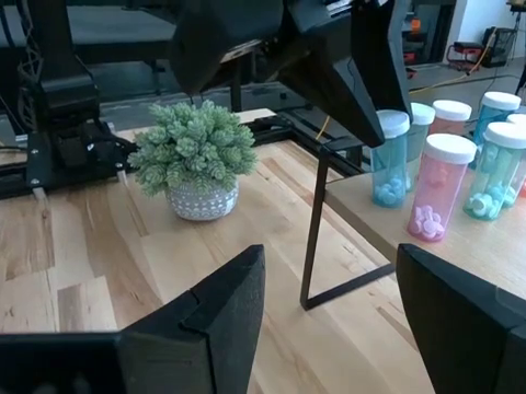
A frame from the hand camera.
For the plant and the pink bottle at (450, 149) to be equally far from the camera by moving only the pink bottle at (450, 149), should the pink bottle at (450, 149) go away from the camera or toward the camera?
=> away from the camera
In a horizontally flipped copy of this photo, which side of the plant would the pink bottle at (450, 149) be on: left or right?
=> left
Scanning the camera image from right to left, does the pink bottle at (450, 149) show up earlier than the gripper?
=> yes
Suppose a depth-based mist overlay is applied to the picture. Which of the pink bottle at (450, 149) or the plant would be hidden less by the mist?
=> the pink bottle
